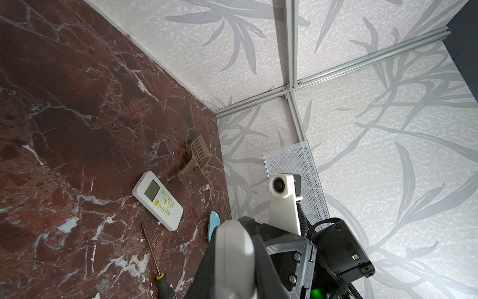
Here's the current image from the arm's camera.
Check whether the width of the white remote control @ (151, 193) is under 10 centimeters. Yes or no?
yes
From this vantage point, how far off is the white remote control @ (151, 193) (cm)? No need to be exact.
~34 centimeters
